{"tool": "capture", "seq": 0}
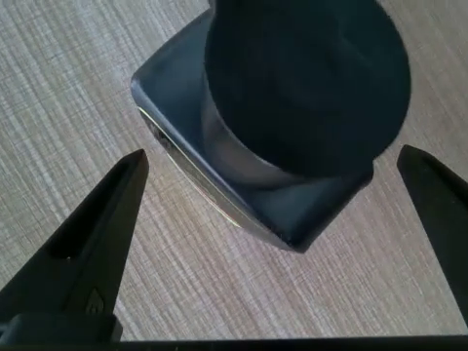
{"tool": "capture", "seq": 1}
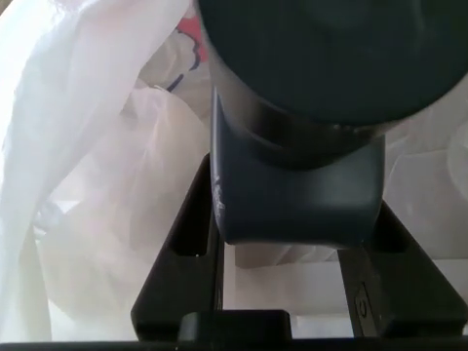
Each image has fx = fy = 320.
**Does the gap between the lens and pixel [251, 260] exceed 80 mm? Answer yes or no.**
Yes

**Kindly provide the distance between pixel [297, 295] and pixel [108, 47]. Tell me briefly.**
It comes to 133 mm.

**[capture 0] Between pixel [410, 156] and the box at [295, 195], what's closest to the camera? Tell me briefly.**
The box at [295, 195], it seems.

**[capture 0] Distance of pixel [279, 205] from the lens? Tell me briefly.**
Estimated at 78 mm.

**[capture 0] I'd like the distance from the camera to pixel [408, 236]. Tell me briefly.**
The camera is 185 mm from pixel [408, 236].

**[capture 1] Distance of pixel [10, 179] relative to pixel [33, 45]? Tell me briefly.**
Just about 42 mm.

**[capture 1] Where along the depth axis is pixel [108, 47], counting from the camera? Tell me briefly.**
Its depth is about 115 mm.

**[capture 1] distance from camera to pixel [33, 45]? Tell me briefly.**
The depth is 100 mm.

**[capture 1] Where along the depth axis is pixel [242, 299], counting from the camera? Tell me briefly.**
Estimated at 155 mm.

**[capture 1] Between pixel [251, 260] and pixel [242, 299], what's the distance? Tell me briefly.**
Around 19 mm.

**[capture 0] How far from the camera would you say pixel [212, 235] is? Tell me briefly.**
Close to 170 mm.

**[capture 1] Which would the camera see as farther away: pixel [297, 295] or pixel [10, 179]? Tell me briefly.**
Pixel [297, 295] is the farther one.

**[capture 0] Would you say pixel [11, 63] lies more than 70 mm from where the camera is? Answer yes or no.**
Yes

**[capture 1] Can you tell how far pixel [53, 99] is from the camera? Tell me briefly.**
It's about 106 mm away.

